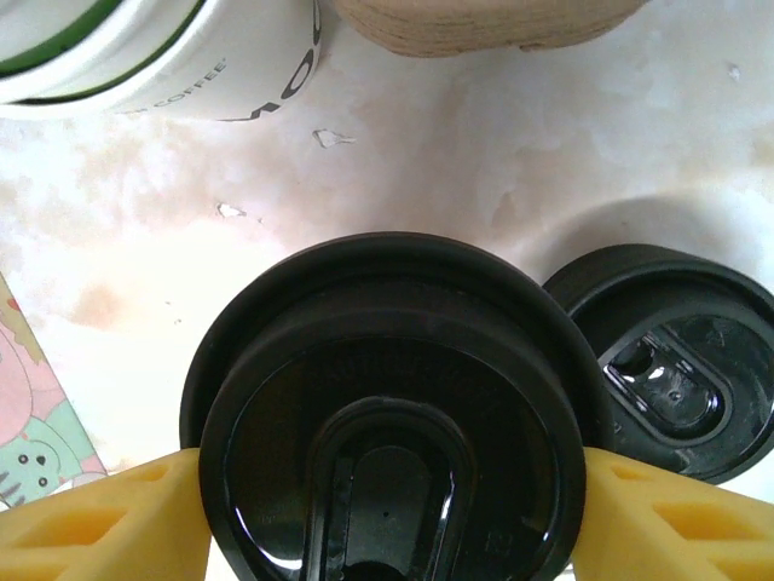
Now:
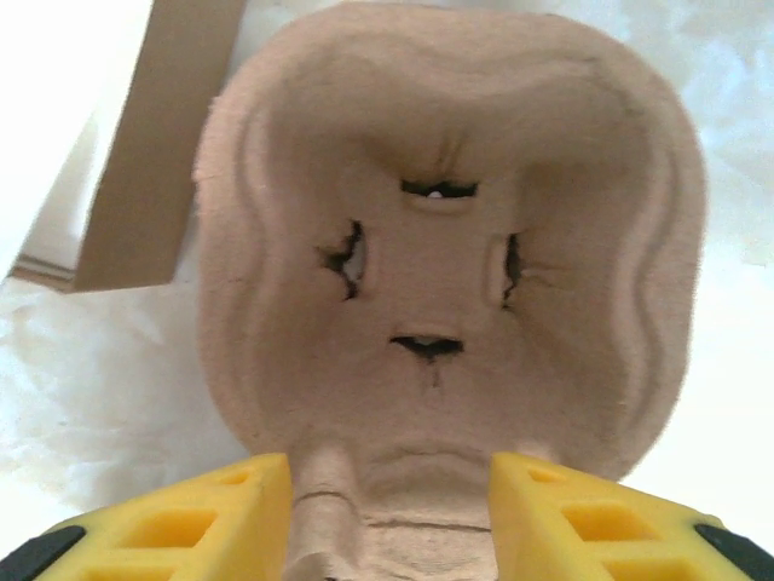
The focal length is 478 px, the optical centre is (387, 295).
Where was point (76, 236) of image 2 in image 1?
out of view
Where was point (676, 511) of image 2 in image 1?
on the gripper
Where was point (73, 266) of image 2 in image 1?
out of view
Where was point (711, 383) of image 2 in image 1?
out of view
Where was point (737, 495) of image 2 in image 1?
out of view
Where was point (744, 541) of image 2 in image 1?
on the gripper
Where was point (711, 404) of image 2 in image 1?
out of view
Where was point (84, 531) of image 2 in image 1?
on the gripper
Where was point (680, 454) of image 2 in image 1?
out of view
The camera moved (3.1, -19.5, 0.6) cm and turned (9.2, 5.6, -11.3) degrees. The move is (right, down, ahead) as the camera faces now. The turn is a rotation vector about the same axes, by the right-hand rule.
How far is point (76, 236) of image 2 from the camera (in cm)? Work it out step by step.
In image 1: out of view, so can't triangulate
Depth ≈ 12.4 cm
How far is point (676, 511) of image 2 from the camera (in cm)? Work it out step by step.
In image 1: it moves with the camera, so can't triangulate
Depth ≈ 6.7 cm
